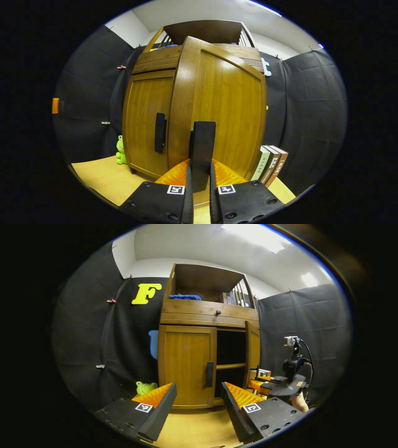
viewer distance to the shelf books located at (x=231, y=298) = 82.4 centimetres
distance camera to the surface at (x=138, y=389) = 45.5 centimetres
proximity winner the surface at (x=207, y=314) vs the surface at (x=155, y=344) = The surface at (x=207, y=314)
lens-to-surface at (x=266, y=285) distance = 178.2 centimetres
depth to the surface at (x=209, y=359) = 47.9 centimetres
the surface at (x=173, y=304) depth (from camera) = 48.5 centimetres
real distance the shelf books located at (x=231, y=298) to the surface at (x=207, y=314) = 50.7 centimetres
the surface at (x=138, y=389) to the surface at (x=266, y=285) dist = 318.0 centimetres
